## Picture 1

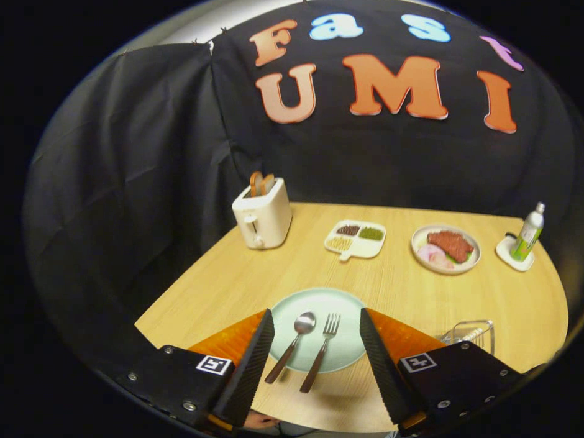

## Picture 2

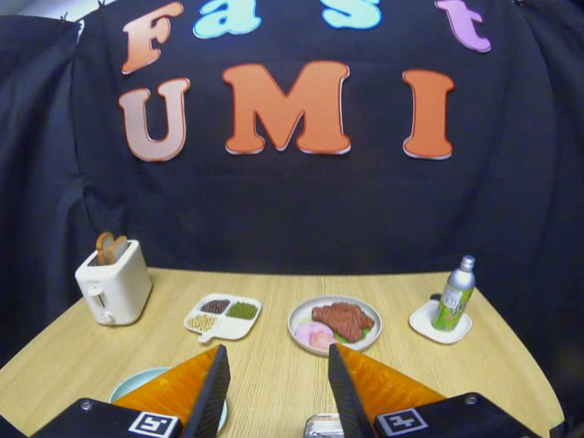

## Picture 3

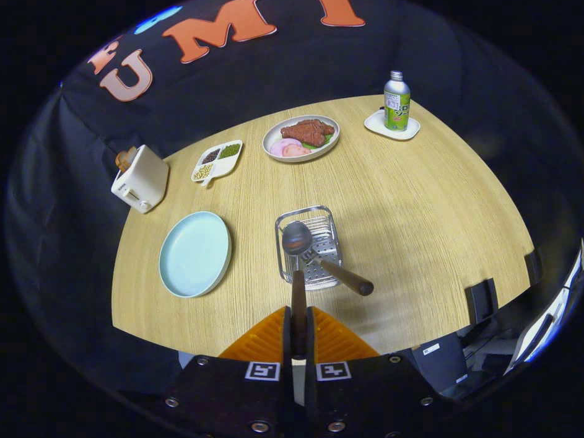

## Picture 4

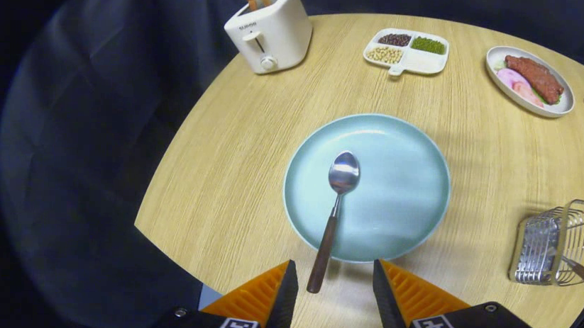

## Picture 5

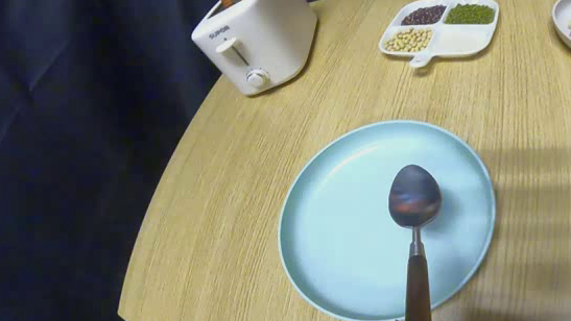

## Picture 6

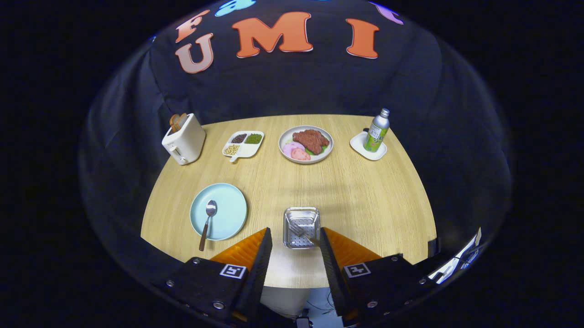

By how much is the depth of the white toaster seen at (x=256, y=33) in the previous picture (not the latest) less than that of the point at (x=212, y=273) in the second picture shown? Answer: 37.8 cm
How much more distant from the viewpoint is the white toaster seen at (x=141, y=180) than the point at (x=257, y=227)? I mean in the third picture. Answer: 9.8 cm
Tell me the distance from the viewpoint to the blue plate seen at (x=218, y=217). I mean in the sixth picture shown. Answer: 38.8 cm
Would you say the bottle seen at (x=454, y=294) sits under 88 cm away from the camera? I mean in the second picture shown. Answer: yes
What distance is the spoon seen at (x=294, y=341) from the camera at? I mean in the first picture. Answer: 29.9 cm
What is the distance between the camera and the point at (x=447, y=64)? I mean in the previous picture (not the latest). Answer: 38.9 cm
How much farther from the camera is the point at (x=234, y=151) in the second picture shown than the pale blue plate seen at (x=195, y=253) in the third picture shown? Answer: 36.9 cm
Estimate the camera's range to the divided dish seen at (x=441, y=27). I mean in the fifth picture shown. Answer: 42.0 cm
